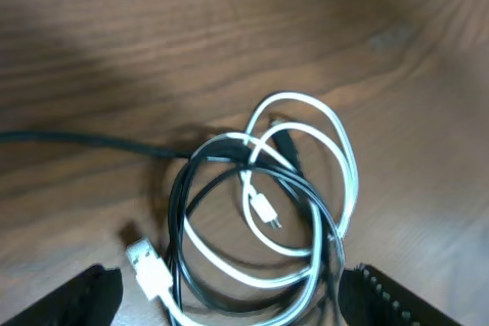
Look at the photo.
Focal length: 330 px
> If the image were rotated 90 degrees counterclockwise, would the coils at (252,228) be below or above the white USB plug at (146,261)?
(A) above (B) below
(A) above
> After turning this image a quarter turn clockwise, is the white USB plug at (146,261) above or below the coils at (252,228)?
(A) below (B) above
(B) above
